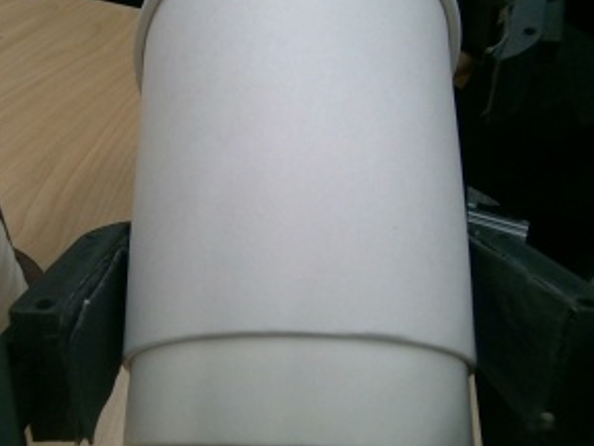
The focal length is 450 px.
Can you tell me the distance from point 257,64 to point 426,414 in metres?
0.05

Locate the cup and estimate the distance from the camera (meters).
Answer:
(297,183), 0.060 meters

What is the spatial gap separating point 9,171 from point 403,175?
285 mm

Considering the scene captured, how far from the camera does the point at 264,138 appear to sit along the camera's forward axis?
0.06m

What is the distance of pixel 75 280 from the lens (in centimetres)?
6.8

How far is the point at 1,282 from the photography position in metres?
0.16

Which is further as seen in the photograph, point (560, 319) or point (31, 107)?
point (31, 107)

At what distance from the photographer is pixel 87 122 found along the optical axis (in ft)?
1.05

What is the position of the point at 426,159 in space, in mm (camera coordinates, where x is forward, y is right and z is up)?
(71, 19, 10)

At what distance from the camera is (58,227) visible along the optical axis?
0.796 feet

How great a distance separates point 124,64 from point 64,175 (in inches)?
6.47

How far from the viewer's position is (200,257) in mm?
61

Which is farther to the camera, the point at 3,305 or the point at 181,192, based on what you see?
the point at 3,305

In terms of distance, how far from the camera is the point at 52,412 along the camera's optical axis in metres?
0.06

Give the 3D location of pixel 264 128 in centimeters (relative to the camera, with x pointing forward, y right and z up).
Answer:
(6.2, -0.5, 1.3)

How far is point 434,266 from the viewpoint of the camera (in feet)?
0.22

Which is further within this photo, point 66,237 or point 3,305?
point 66,237

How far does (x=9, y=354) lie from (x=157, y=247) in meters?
0.03
